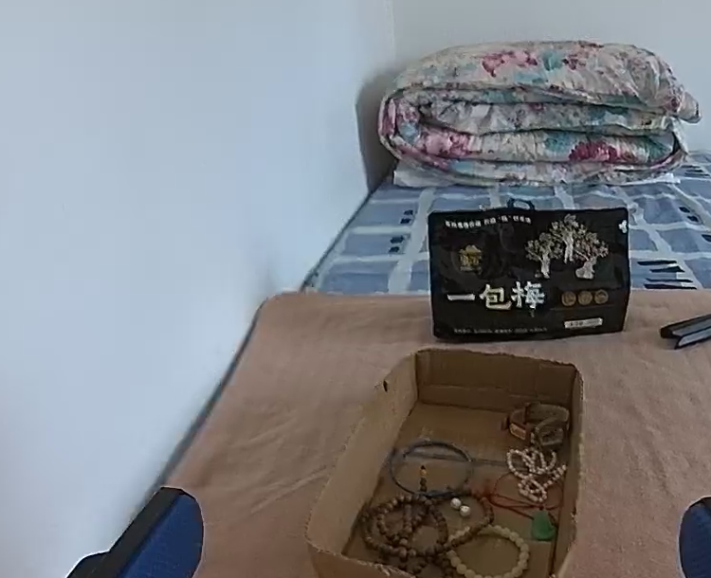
From where the camera is, is the shallow cardboard box at <339, 507> the more distant one compared to the folded floral quilt at <534, 114>? Reply YES or NO.
Answer: NO
Ranking the black snack bag at <529, 275> and the watch at <543, 422> by distance from the camera, which comes out farther?
Answer: the black snack bag
How far into the scene is the green pendant at <543, 528>, counting from the camera?
Answer: 39.5 cm
What is the distance between the camera and pixel <66, 379>?
Answer: 41.7 cm
What is the distance between the camera and pixel <420, 478>?
Answer: 46.8 cm
Does pixel <586, 501> lie beyond 18 cm of the camera? Reply YES or NO.
Answer: YES
Could you estimate how far pixel <462, 449> is from the camera?
Answer: 49.1 cm
More than 31 cm between the camera and pixel <238, 126>? Reply YES or NO.
Answer: YES
